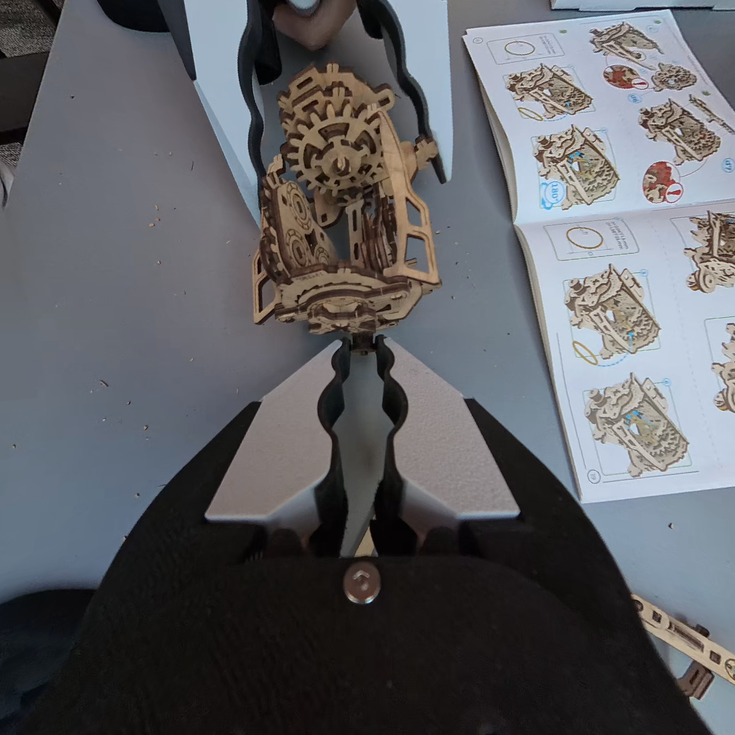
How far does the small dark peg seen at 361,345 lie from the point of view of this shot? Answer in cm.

Maybe 14.1 centimeters.

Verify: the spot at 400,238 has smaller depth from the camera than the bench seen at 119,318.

yes

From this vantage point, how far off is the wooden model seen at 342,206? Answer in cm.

The camera is 15.2 centimeters from the wooden model seen at 342,206.

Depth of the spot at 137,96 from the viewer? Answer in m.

I'd say 0.203 meters.

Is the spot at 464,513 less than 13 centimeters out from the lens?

yes

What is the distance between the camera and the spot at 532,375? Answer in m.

0.162 meters, roughly.

